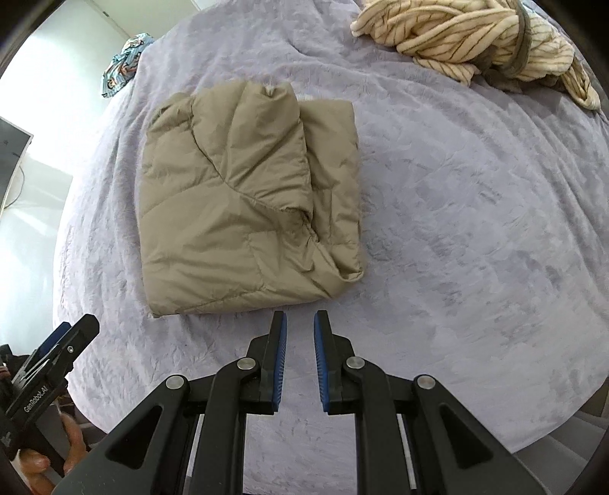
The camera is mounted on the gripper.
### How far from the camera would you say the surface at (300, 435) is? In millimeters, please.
Maybe 230 mm.

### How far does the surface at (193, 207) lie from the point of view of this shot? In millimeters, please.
The depth is 221 mm.

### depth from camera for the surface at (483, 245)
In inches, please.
Close to 9.2 in.

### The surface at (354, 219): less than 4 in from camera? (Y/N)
N.

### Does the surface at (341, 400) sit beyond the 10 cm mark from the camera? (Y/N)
N.

